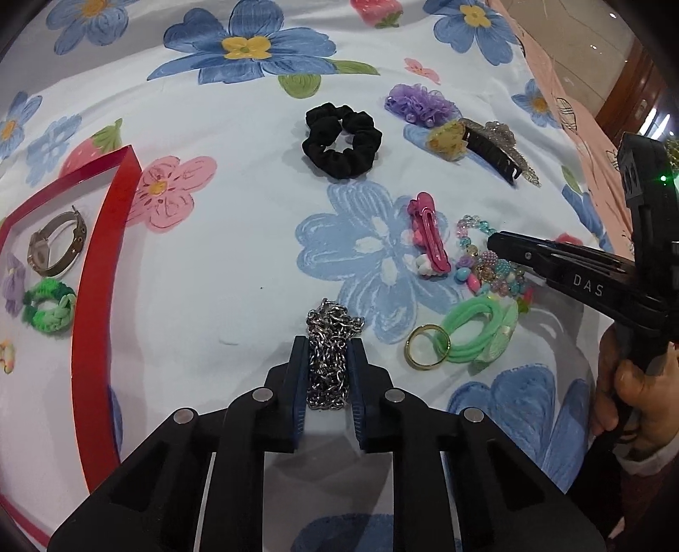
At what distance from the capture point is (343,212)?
0.528ft

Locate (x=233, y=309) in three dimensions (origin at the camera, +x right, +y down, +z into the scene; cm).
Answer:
(-4.7, 1.5, 12.4)

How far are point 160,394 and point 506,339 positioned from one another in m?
0.18

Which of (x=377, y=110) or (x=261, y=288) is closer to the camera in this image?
(x=261, y=288)

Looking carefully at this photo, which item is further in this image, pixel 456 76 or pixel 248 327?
pixel 456 76

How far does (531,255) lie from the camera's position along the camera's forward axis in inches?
5.40

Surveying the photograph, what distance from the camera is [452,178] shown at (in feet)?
0.65

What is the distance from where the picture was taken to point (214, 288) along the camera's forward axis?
5.01 inches

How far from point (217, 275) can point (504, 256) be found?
7.51 inches

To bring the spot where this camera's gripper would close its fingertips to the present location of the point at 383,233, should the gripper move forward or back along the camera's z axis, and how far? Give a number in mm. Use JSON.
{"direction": "forward", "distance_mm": 30}

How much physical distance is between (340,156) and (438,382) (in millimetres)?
151

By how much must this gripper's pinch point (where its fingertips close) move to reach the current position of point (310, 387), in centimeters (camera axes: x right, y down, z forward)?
(-0.7, 1.3, -2.1)

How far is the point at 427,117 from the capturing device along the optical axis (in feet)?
0.78

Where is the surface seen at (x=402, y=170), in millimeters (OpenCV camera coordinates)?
(60, -87, 191)

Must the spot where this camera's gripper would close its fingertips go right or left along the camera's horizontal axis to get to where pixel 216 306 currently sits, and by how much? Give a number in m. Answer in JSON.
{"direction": "left", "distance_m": 0.055}

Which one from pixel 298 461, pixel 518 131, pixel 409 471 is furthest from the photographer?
pixel 518 131

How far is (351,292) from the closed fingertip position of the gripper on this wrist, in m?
0.03

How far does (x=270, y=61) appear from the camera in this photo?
0.26 meters

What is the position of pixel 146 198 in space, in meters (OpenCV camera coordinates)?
(-0.129, -0.058, 0.149)

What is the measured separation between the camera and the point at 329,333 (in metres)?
0.12

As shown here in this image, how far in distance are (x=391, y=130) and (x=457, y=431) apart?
247 millimetres

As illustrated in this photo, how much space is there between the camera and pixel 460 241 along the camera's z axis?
16.8 centimetres

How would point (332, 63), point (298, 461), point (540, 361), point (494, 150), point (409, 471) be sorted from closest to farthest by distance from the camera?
point (409, 471), point (298, 461), point (540, 361), point (494, 150), point (332, 63)

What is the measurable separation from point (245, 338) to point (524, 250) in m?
0.18

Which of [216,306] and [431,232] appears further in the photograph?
[431,232]

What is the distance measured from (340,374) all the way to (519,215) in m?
0.22

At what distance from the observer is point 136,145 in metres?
0.17
